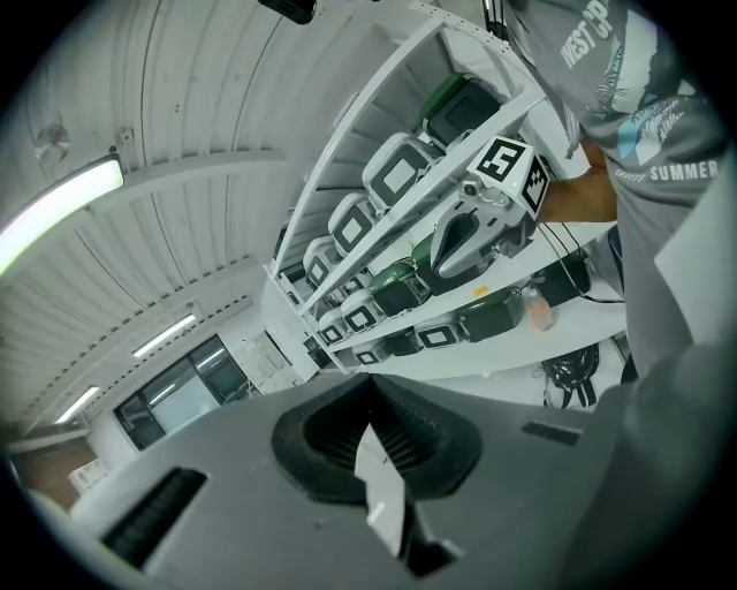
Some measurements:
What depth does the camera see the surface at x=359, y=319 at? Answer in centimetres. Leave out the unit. 114.1
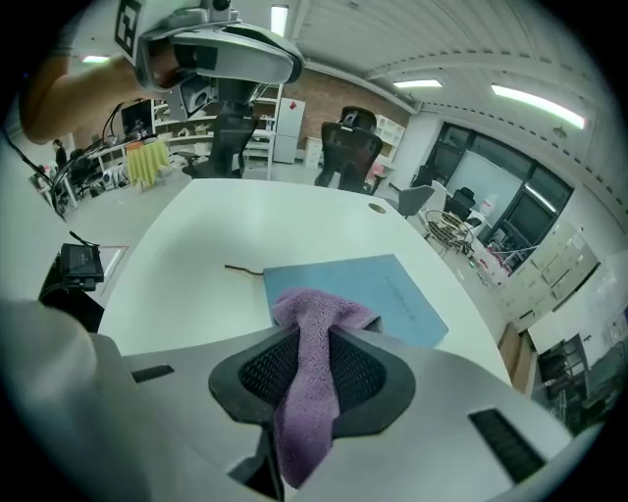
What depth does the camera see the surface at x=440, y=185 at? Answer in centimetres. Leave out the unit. 124.8
